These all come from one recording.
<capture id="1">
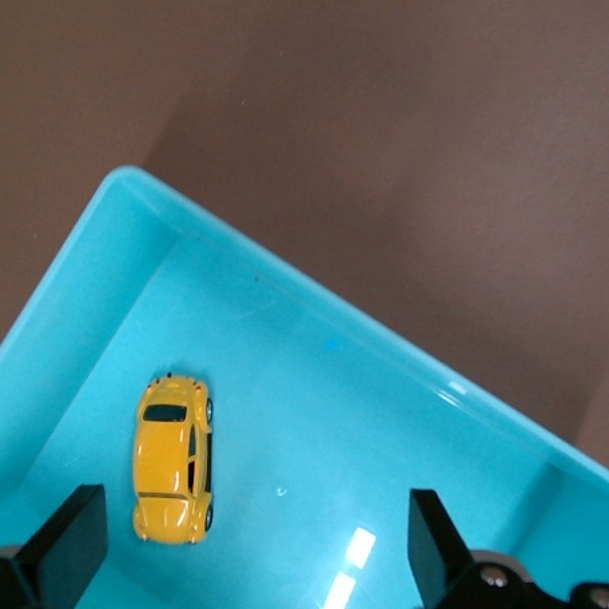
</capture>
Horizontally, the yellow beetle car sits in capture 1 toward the left.
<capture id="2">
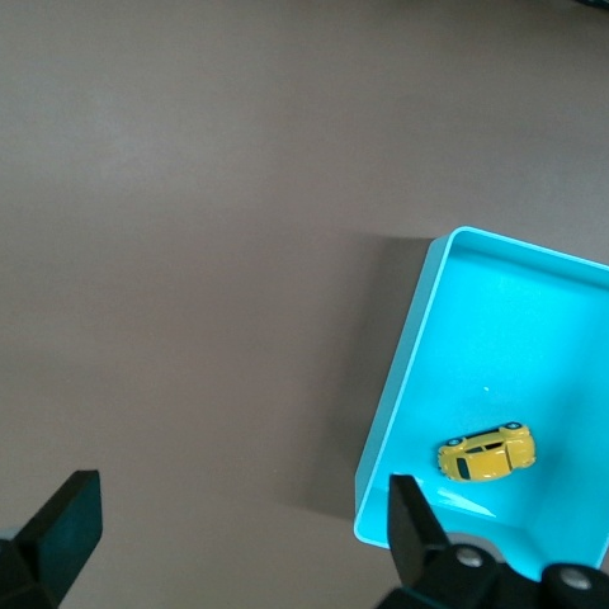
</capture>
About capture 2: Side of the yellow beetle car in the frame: right.
